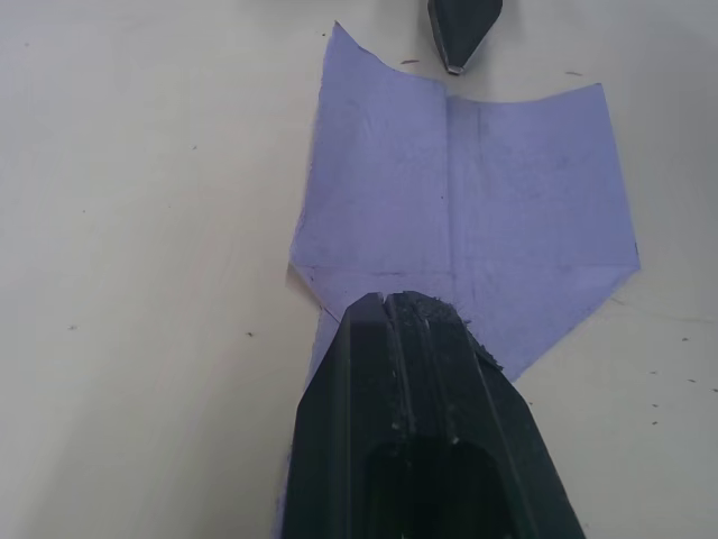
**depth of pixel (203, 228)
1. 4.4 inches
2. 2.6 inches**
1. 4.4 inches

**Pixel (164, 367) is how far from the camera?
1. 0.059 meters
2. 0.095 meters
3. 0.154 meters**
2. 0.095 meters

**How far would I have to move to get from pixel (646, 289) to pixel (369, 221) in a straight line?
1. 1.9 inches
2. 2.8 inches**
2. 2.8 inches

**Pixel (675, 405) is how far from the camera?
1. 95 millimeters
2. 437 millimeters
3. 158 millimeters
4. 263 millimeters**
1. 95 millimeters

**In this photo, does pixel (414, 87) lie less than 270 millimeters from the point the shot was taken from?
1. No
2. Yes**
2. Yes

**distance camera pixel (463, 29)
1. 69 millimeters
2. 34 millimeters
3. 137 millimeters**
3. 137 millimeters

